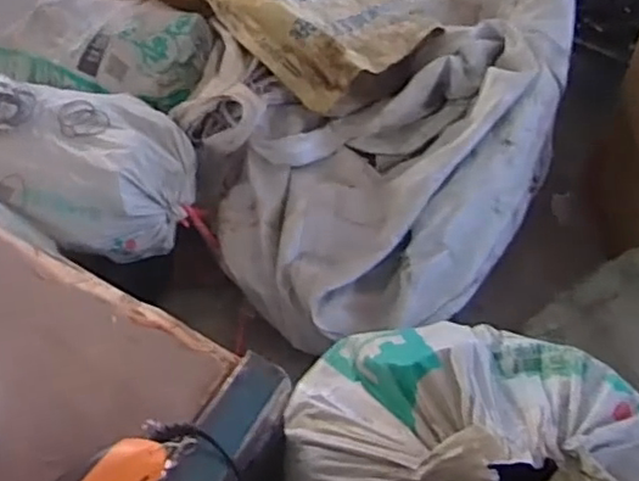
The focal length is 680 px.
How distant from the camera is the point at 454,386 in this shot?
2.172 feet

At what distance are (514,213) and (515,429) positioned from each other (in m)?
0.92

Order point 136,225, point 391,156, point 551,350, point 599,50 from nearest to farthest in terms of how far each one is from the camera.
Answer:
point 551,350 → point 136,225 → point 391,156 → point 599,50

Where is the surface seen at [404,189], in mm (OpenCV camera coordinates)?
(167, -102, 1391)

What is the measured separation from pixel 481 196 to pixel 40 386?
107.0cm

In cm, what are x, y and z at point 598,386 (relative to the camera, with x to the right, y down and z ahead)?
(26.6, 14.1, 69.0)

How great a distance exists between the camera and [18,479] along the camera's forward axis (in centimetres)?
54.7

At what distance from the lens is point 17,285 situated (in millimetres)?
654

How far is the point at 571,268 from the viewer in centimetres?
189.3

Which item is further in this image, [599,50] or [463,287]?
[599,50]

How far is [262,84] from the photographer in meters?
1.68

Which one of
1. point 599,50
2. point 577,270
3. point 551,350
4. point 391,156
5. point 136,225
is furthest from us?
point 599,50

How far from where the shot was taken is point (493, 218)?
1.47 meters

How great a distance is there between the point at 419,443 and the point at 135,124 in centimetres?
106.1

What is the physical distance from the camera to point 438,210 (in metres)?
1.42

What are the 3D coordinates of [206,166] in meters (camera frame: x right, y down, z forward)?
(-0.282, -0.185, 1.675)

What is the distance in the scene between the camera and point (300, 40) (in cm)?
160.3

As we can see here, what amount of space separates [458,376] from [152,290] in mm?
1068

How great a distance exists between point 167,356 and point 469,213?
95.5 centimetres

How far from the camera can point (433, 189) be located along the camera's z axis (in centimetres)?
137.7

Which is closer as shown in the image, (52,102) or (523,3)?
(52,102)

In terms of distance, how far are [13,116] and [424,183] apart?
0.93m
